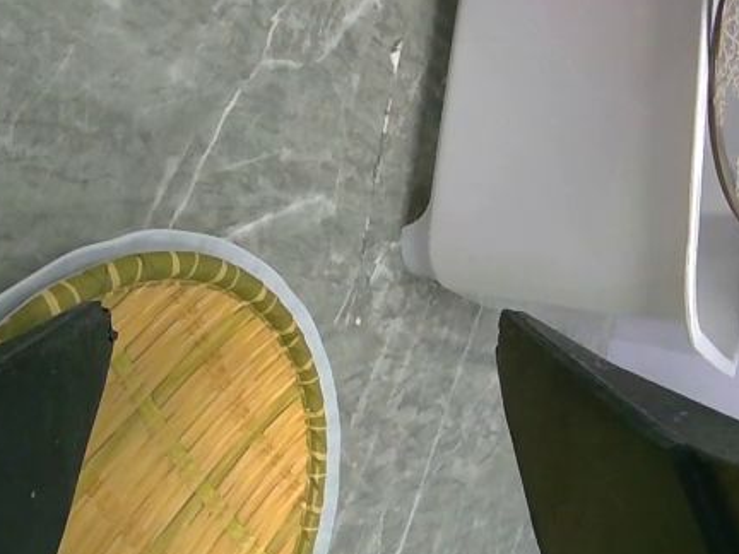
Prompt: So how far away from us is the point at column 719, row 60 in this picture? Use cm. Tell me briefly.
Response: It's roughly 33 cm from the lens.

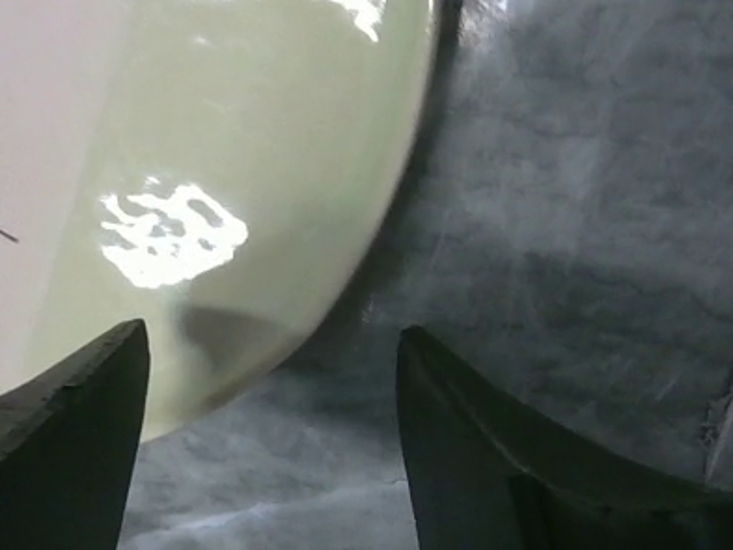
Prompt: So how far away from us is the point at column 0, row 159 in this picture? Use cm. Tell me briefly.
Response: It's roughly 16 cm from the lens.

